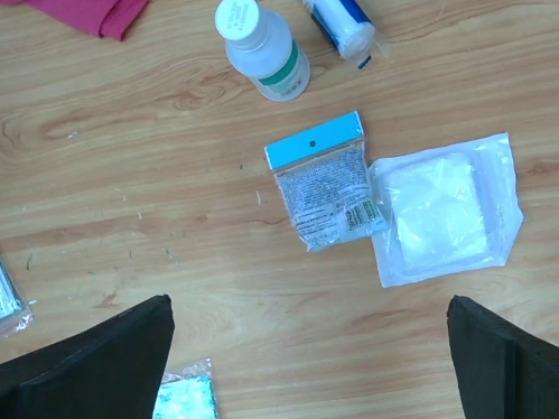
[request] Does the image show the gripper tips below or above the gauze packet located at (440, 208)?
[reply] below
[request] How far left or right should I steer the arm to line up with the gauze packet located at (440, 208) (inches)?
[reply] 3.3 to the right
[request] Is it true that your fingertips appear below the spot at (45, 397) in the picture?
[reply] no
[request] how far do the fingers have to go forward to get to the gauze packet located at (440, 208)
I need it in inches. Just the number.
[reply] 6.2
